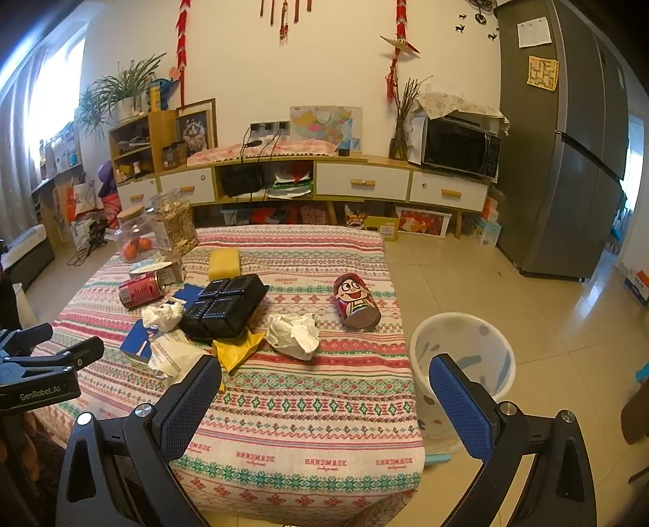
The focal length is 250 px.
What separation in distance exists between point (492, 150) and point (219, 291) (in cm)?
135.7

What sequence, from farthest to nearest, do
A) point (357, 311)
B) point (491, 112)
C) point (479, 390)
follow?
1. point (491, 112)
2. point (357, 311)
3. point (479, 390)

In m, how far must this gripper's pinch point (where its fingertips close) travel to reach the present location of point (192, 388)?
0.072

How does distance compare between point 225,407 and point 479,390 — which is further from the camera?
point 225,407

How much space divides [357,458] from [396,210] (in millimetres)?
1269

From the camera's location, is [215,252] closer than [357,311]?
No

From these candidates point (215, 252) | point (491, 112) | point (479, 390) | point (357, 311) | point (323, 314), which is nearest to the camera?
point (479, 390)

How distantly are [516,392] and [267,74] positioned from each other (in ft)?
6.025

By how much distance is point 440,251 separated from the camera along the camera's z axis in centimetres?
120.9

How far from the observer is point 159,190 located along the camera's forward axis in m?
1.134

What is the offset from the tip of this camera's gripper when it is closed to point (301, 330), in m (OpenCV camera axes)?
(-0.029, 0.015, 0.151)

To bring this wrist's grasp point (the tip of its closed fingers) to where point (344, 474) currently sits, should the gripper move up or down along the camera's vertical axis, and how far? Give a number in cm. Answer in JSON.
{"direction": "down", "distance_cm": 14.5}

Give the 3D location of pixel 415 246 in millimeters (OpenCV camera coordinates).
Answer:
(463, -200, 1236)

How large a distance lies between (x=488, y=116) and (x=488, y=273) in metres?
0.795

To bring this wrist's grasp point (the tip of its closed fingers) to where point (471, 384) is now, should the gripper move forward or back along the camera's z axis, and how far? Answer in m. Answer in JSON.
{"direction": "back", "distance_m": 0.052}

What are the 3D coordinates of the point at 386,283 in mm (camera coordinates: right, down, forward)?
(111, -4, 454)

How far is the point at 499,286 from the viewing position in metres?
0.980

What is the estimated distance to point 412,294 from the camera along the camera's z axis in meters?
0.928

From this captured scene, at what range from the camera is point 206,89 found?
103.0 cm

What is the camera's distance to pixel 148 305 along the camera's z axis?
0.373m

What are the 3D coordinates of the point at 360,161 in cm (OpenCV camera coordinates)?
(16.6, -60.0, 109.8)

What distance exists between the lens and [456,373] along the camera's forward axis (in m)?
0.086

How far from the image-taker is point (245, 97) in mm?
1095

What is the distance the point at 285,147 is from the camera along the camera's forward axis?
111.0cm

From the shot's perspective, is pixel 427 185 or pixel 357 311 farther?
pixel 427 185

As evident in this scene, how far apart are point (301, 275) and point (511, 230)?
1.342 m

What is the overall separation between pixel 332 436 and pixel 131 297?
393 mm
